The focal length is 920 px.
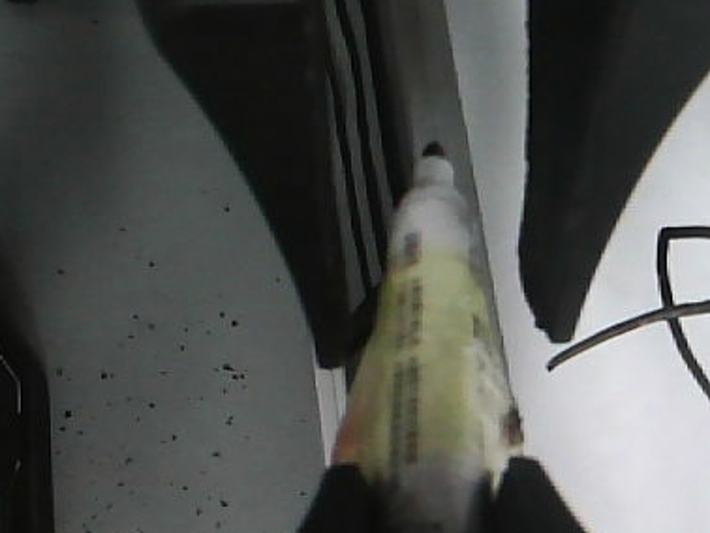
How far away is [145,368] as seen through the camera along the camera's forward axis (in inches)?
42.17

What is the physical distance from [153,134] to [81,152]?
8.5 cm

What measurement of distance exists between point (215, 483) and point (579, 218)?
0.963 m

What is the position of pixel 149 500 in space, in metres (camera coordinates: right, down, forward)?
(-0.224, 0.257, 1.031)

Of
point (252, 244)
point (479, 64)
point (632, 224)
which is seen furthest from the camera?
point (252, 244)

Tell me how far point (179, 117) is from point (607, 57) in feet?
3.570

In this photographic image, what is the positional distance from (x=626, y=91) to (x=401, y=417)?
0.055 m

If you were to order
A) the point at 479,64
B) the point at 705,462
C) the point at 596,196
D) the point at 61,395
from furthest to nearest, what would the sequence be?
1. the point at 61,395
2. the point at 479,64
3. the point at 705,462
4. the point at 596,196

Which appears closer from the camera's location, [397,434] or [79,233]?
[397,434]

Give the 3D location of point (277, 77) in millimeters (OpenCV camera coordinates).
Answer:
(-10, -24, 120)

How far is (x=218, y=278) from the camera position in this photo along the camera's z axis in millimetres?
1120

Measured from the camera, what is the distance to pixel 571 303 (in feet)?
0.503

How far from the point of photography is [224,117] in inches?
4.89

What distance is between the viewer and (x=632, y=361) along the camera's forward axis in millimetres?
259

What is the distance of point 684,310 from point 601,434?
0.043m

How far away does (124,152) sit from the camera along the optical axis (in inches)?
45.05

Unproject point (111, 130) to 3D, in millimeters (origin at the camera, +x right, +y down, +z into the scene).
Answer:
(-292, -164, 1150)

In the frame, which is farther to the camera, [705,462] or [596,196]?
[705,462]

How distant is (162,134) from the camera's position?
3.807 feet

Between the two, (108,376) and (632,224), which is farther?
(108,376)

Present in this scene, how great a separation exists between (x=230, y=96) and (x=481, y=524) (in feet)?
0.206

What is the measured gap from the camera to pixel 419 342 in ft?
0.420

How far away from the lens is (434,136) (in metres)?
0.309
